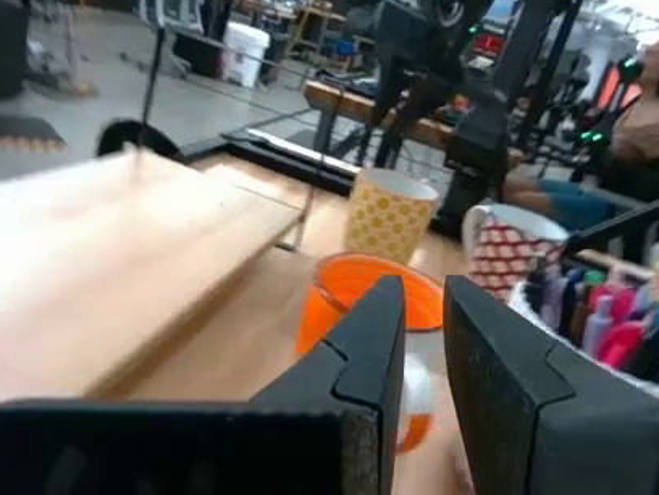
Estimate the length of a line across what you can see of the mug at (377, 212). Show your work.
Actual span: about 7.9 cm
Endpoints: (349, 206), (426, 223)
Apparent span = sqrt((426 - 349)^2 + (223 - 206)^2) = 79 px
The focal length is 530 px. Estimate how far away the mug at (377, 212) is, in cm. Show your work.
Distance from the camera = focal length * actual span / apparent span = 530 * 7.9 / 79 = 53.0 cm
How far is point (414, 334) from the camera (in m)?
0.280
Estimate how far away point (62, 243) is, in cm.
35.8
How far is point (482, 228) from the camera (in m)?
0.578
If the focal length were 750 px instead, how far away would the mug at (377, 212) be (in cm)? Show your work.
Distance from the camera = focal length * actual span / apparent span = 750 * 7.9 / 79 = 75.0 cm
